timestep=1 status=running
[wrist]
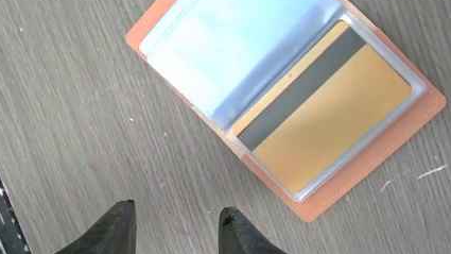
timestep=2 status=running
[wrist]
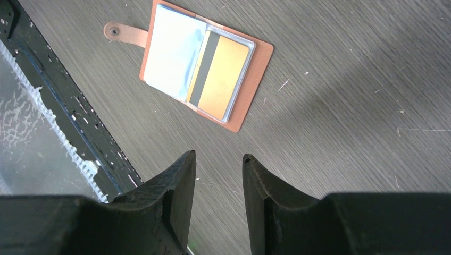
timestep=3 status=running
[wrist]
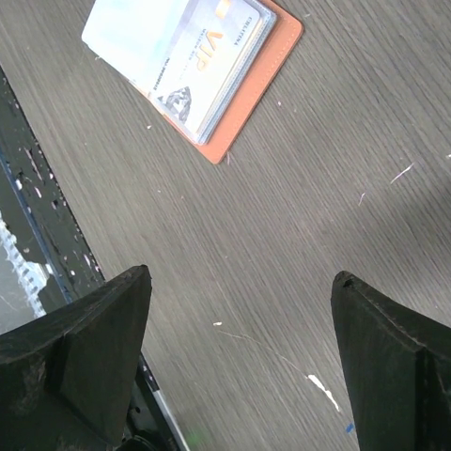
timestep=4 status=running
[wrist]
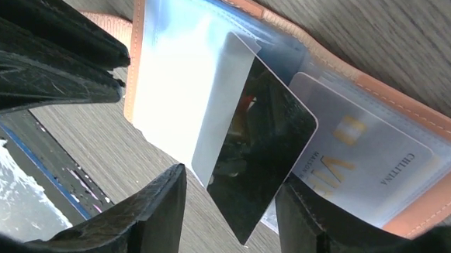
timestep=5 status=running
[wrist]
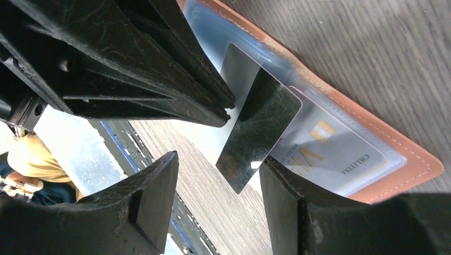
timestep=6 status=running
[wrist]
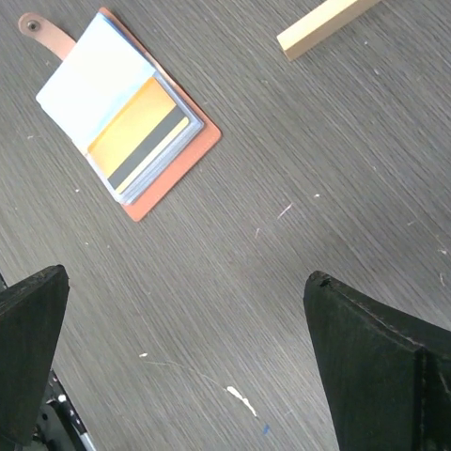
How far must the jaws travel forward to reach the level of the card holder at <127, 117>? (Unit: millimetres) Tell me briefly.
Roughly 203 mm.

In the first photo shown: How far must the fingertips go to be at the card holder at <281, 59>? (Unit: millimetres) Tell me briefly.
Around 141 mm to the card holder at <281, 59>.

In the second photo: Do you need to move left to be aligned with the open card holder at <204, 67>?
yes

